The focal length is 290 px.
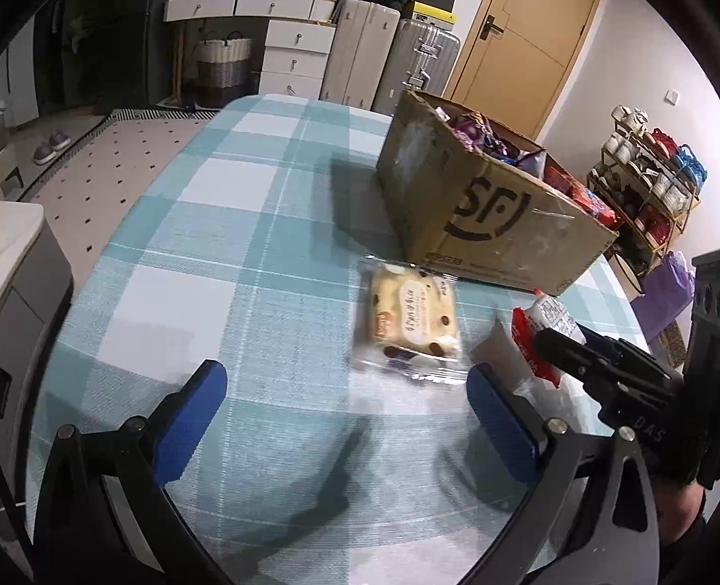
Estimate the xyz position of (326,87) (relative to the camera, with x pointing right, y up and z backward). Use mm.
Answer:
(-198, 1260, -1465)

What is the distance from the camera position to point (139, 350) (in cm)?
12.7

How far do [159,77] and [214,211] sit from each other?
2.087m

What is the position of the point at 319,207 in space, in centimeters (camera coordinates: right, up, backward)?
(-3.5, 7.4, -24.5)

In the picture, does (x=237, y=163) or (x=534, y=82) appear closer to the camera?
(x=237, y=163)

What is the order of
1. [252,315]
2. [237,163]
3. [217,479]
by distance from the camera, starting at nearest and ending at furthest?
[217,479]
[252,315]
[237,163]

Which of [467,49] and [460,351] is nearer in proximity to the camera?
[460,351]

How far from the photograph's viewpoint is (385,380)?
162 mm

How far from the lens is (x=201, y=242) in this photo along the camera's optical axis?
0.186 metres

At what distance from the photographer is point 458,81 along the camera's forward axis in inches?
78.60

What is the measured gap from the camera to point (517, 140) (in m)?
0.260

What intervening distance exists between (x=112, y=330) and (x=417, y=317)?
0.194m

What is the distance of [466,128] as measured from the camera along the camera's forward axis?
0.755 feet

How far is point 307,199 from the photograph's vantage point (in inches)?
9.74

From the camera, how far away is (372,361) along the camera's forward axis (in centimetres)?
16.8

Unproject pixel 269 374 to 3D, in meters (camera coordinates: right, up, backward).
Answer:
(-0.048, -0.044, -0.146)

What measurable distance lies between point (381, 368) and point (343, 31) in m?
1.837

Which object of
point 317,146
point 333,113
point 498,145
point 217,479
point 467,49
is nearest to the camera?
point 217,479

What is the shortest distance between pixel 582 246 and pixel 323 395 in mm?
258

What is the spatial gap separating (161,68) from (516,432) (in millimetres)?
2314

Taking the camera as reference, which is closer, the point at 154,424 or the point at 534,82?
the point at 154,424

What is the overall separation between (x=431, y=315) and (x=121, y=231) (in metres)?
0.245

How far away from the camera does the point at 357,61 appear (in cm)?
132.8
